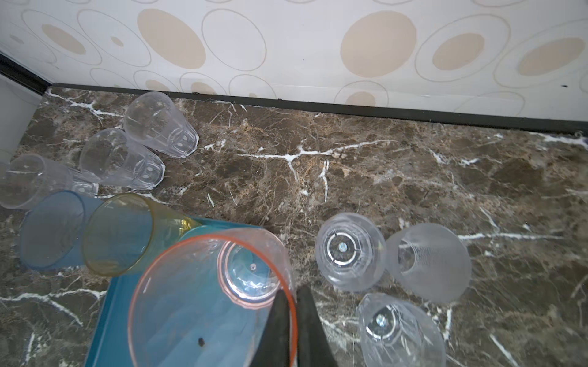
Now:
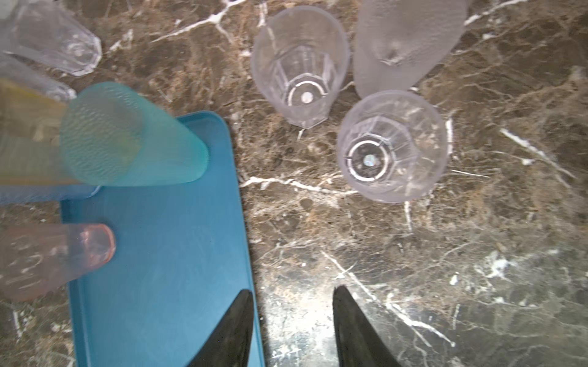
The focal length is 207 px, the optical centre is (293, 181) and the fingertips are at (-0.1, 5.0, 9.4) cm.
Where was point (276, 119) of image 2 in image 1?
[313, 252]
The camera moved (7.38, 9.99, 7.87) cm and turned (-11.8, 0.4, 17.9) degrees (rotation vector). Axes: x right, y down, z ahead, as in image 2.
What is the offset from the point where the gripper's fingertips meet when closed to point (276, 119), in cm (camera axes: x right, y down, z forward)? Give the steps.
Match in image 1: (313, 252)
Lens distortion: small, but non-square pixels can throw off triangulation
Estimated depth ≈ 26.7 cm
Right of the camera ≈ -2.3 cm
Down from the camera ≈ -7.5 cm
Offset = (right, down, depth) − fingertips = (-2.3, -7.5, 26.7) − (-0.1, 5.0, 9.4) = (-2.2, -12.5, 17.3) cm
Is that point where the fingertips would close? no
